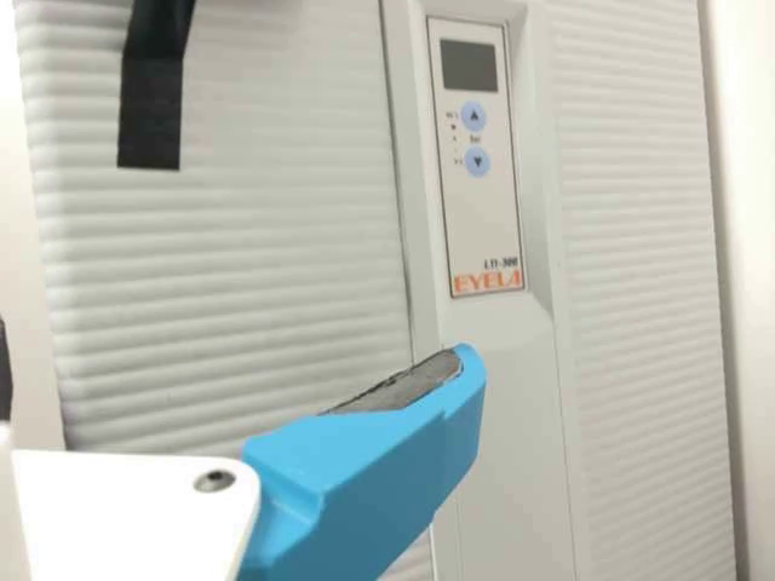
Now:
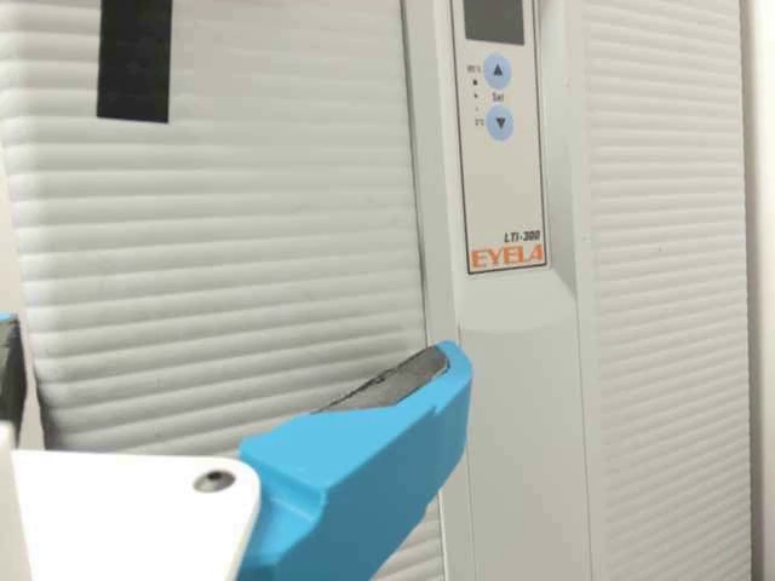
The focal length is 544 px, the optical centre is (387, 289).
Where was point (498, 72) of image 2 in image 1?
[474, 117]
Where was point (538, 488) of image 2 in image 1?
[521, 497]
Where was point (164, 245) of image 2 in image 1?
[174, 277]
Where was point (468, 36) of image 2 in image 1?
[445, 87]
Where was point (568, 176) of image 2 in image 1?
[541, 207]
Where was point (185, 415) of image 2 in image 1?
[193, 429]
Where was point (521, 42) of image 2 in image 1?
[495, 90]
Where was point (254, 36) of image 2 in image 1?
[254, 93]
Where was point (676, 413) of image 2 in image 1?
[653, 426]
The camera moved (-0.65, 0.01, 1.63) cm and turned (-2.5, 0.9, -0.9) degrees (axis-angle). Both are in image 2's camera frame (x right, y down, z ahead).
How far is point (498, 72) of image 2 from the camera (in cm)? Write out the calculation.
In image 1: (474, 117)
Lens distortion: small
Corrected for the turn = (474, 117) rotated by (2.5, -0.9, 0.9) degrees = (469, 92)
Disparity in x = 469 - 498 = -29 px
Pixels from centre = 469 - 387 = 82 px
Depth = (focal length · move right - pixels from centre · move ahead) / disparity = (544 · (-0.65) - 82 · 1.63) / (-29) = (-353.6 - 133.66) / (-29) = -487.26 / (-29) = 16.8 cm
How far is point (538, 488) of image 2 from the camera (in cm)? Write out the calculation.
In image 1: (521, 497)
Lens distortion: small
Corrected for the turn = (521, 497) rotated by (2.5, -0.9, 0.9) degrees = (507, 471)
Disparity in x = 507 - 538 = -31 px
Pixels from centre = 507 - 387 = 120 px
Depth = (focal length · move right - pixels from centre · move ahead) / disparity = (544 · (-0.65) - 120 · 1.63) / (-31) = (-353.6 - 195.6) / (-31) = -549.2 / (-31) = 17.7 cm
